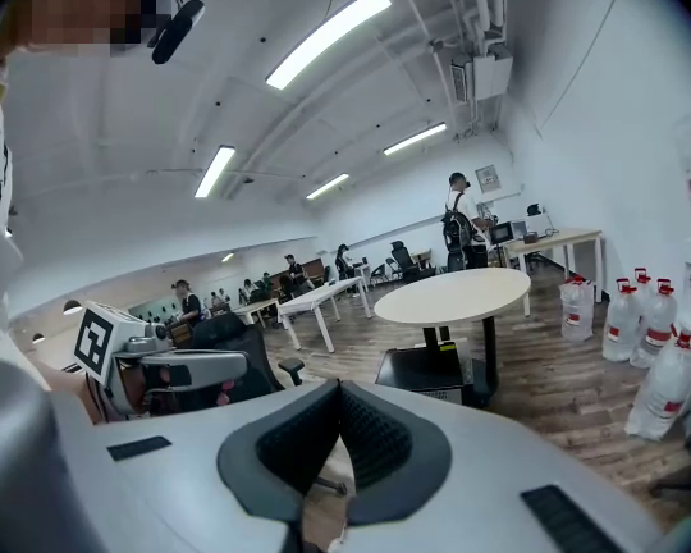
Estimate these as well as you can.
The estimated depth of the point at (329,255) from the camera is 7.42 m.
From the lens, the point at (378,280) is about 6.54 m away.
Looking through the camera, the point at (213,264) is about 5.88 m away.
